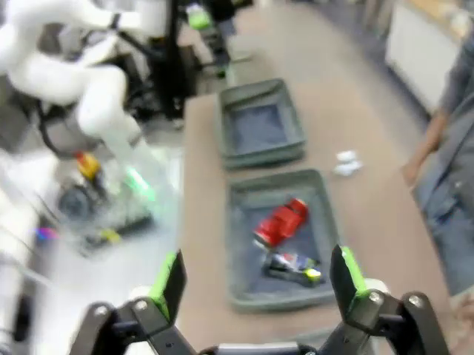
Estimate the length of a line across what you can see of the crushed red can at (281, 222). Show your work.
Real size ~ 6.5 cm
Endpoints: (272, 212), (292, 234)
Apparent size = sqrt((292 - 272)**2 + (234 - 212)**2) = 30 px
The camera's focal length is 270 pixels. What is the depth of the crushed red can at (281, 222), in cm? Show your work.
Depth = focal length * real size / apparent size = 270 * 6.5 / 30 = 58.5 cm
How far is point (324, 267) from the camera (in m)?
0.52
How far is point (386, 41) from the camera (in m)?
2.92
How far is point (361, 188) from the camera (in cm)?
62.9
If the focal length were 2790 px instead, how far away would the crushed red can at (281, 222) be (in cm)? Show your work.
Depth = focal length * real size / apparent size = 2790 * 6.5 / 30 = 604.5 cm
